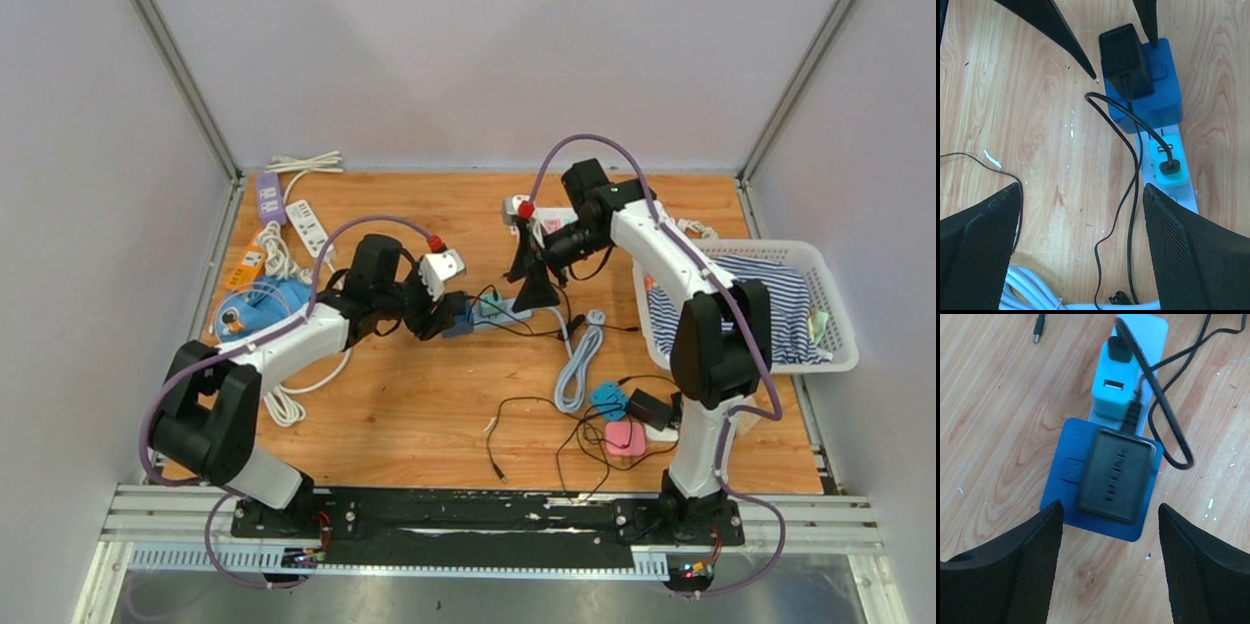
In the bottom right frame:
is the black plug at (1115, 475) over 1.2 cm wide Yes
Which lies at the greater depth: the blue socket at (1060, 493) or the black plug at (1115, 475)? The blue socket
